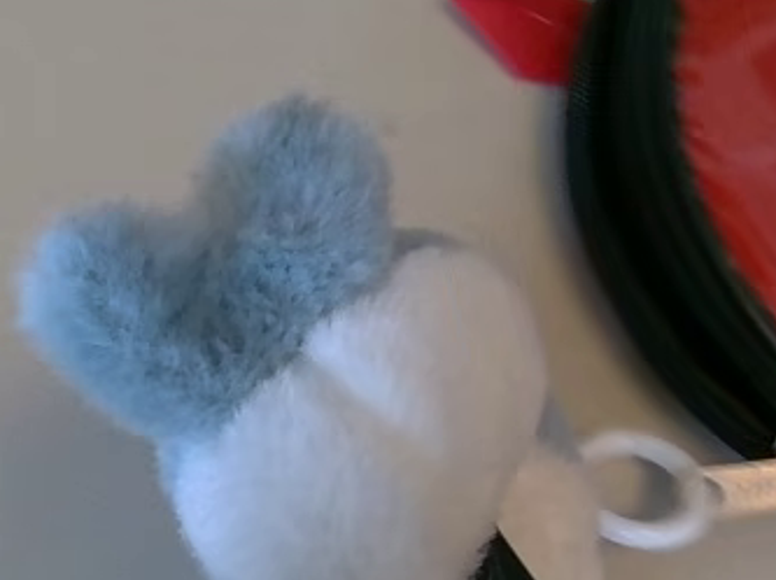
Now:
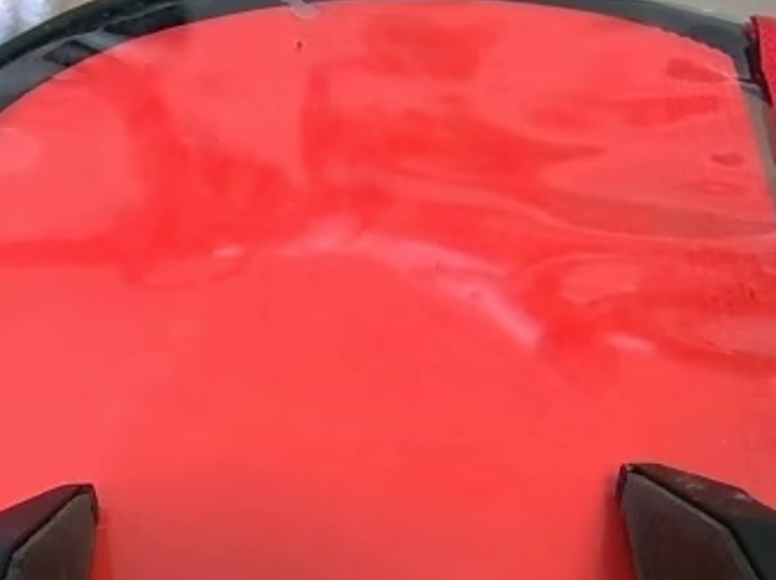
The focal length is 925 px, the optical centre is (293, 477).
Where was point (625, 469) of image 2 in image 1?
out of view
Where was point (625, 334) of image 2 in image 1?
out of view
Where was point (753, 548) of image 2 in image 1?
on the gripper
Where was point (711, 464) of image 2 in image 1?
out of view
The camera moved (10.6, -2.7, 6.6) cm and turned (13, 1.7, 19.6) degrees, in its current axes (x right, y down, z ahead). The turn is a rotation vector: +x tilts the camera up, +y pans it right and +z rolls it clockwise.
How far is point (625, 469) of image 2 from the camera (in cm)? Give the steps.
In image 1: out of view, so can't triangulate
Depth by eye ≈ 11.7 cm
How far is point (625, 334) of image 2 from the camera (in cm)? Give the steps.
In image 1: out of view, so can't triangulate
Depth by eye ≈ 13.6 cm
